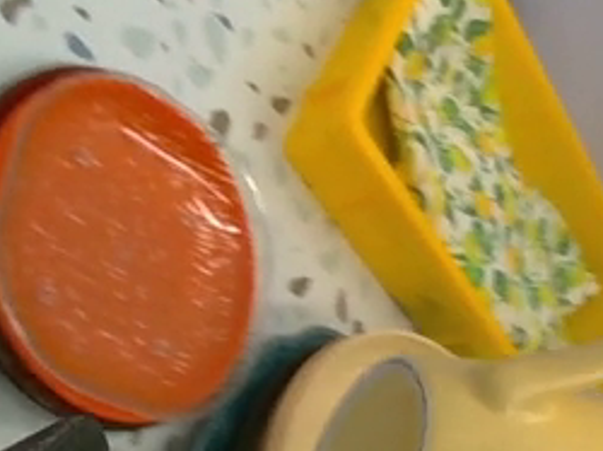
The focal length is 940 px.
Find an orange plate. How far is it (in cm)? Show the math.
Location: (116, 266)
Edge pixels: (114, 75), (114, 423)
Apparent size = 423 - 75 = 348 px
Actual size: about 15.0 cm
Depth = focal length * actual size / apparent size = 940 * 15.0 / 348 = 40.5 cm
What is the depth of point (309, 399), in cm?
44.4
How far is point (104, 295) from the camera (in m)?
0.398
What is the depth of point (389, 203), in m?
0.537
